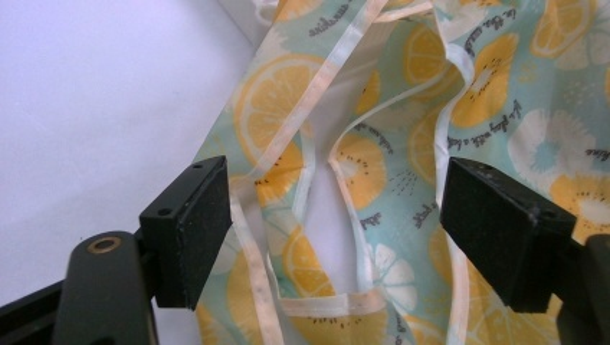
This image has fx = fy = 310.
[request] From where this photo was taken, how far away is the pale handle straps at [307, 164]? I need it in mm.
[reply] approx. 171 mm
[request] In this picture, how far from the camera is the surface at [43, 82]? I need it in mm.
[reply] approx. 167 mm
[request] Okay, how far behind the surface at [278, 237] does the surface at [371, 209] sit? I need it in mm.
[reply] approx. 26 mm
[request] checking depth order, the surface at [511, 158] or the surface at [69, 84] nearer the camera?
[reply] the surface at [69, 84]
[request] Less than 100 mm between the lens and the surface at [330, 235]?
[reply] no
